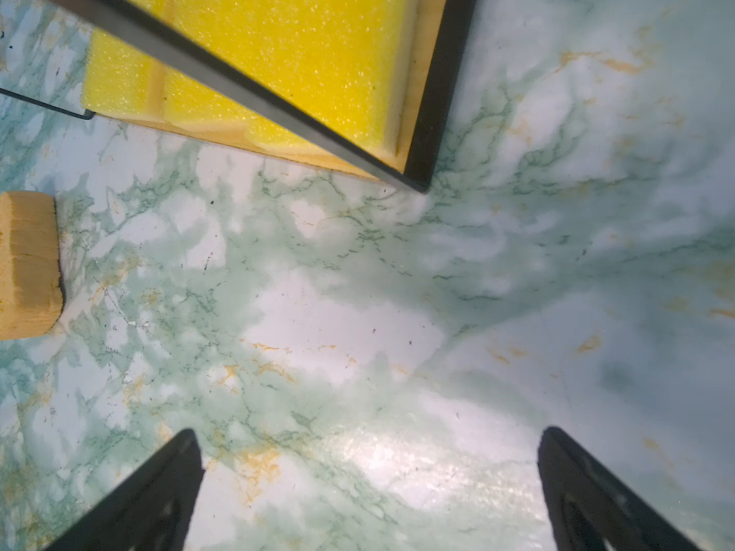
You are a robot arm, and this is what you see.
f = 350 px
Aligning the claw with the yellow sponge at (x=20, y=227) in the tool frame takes 29.3 cm to the left and 3.0 cm down.
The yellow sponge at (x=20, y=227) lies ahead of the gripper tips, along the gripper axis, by 21.2 cm.
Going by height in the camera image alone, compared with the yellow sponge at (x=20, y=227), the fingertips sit lower.
